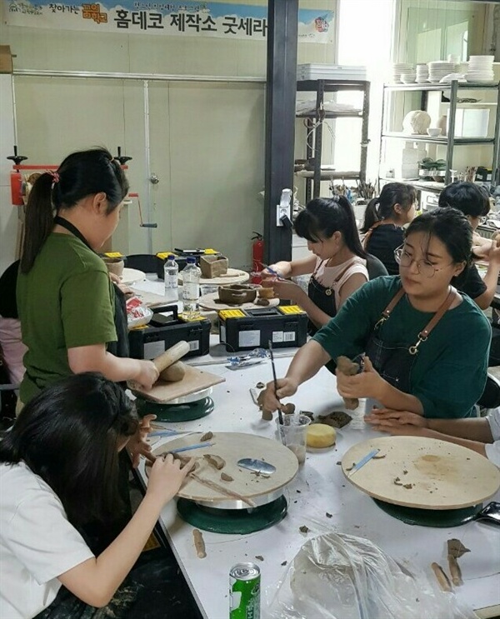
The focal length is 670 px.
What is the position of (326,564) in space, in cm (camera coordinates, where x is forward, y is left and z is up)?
(127, -14, -48)

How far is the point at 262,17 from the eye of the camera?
5.79 m

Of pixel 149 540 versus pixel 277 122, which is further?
pixel 277 122

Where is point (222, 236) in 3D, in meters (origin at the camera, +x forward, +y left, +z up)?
(6.27, 0.26, 0.69)

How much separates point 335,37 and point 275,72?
243cm

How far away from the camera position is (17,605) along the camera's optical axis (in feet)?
4.22

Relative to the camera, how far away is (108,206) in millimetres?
1917

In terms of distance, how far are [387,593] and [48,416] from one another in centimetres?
73

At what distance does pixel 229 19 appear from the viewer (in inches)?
225

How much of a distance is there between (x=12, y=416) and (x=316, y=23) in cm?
447

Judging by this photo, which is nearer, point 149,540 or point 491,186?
point 149,540

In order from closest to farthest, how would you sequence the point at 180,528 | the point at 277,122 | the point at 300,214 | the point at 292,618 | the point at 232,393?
the point at 292,618 → the point at 180,528 → the point at 232,393 → the point at 300,214 → the point at 277,122

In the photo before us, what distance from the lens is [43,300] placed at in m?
1.82

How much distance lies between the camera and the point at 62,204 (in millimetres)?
1896

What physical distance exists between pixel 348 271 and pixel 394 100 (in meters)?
4.14

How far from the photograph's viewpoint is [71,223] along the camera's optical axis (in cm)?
189

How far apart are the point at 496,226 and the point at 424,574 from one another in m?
4.07

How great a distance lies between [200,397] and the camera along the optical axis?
6.88 ft

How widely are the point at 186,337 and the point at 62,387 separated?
1244 millimetres

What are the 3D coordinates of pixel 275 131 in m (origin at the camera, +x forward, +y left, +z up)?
(4.15, -0.16, 1.10)

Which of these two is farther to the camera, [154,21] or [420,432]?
[154,21]

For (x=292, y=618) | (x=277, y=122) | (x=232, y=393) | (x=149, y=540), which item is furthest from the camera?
(x=277, y=122)

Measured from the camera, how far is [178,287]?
3.58m
